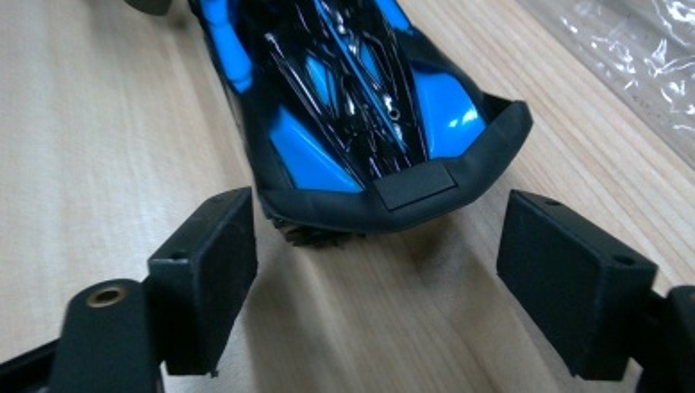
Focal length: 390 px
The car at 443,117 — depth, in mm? 85 mm
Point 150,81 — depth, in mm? 144 mm
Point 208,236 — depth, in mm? 68 mm
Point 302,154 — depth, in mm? 84 mm
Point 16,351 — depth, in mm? 98 mm
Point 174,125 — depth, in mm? 134 mm
